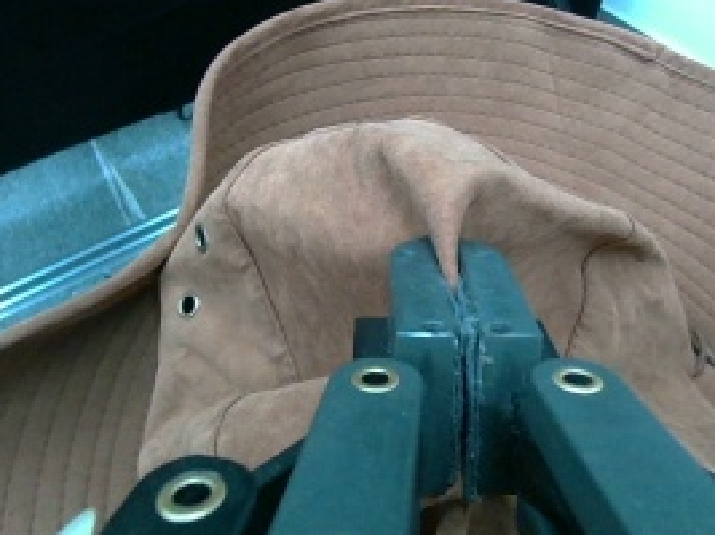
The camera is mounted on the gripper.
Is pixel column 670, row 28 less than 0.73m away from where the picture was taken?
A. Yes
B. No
B
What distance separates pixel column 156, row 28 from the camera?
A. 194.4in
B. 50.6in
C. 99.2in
B
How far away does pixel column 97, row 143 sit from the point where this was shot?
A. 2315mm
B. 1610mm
B
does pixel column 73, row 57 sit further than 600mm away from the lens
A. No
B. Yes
B
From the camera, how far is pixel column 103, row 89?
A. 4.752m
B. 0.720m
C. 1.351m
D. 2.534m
C
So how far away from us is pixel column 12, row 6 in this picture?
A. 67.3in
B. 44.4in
B
